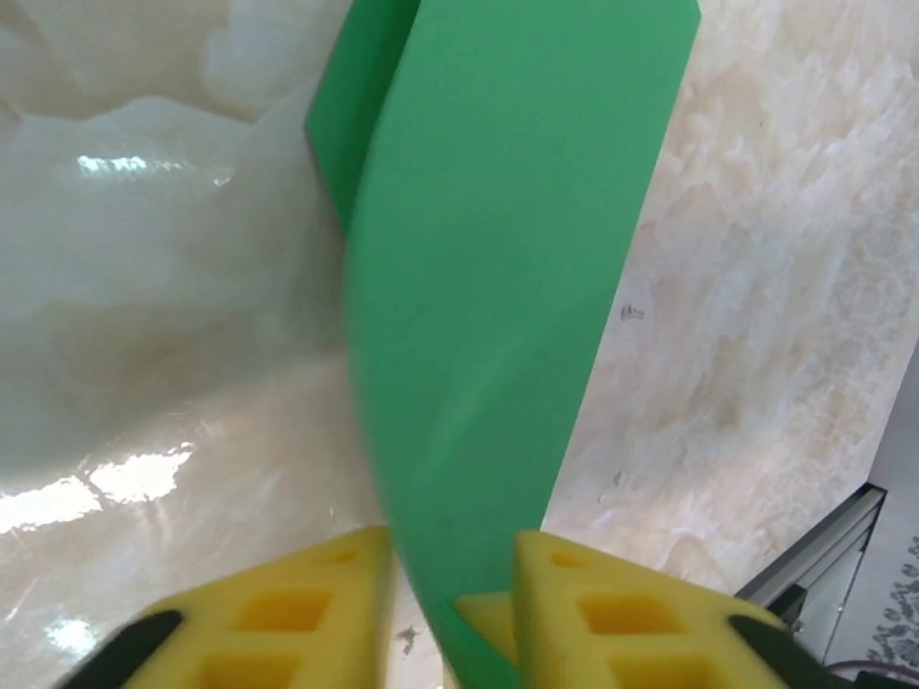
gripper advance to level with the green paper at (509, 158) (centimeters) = 6.5
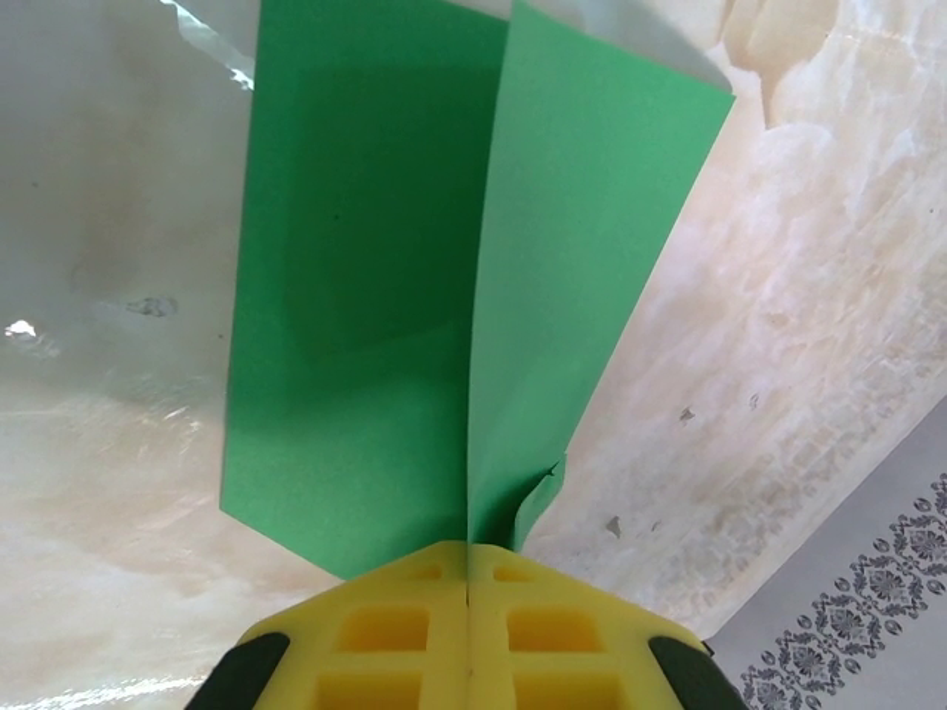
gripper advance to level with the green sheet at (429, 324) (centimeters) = 2.9
